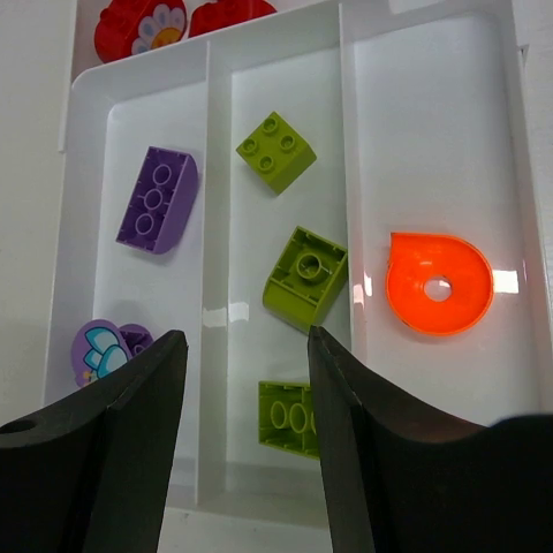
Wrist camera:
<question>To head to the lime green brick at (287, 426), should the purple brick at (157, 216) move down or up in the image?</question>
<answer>down</answer>
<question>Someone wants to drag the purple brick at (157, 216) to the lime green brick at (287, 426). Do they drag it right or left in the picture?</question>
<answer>right</answer>
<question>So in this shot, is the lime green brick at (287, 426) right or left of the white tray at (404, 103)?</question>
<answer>left</answer>
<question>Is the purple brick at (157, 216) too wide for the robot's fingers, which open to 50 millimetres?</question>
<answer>No</answer>
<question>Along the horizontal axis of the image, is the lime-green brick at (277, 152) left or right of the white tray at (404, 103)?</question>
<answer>left</answer>
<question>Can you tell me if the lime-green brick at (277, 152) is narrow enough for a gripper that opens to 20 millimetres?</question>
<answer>No</answer>
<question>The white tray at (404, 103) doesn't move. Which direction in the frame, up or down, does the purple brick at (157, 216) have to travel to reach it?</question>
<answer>up</answer>
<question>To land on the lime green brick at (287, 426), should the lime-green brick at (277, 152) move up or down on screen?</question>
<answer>down</answer>
